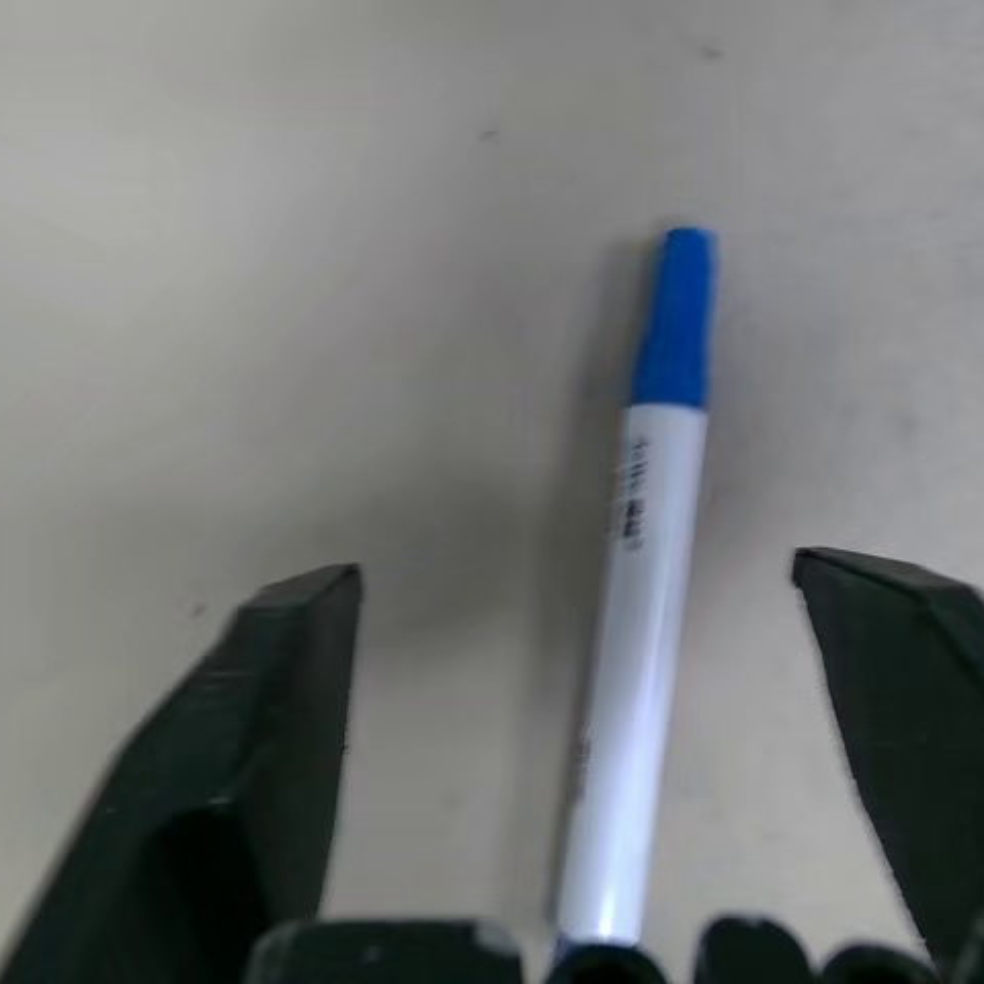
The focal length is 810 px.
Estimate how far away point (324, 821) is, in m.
0.080
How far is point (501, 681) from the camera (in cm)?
14.5
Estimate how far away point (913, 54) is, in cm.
14.4
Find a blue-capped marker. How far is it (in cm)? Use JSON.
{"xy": [626, 732], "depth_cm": 13.3}
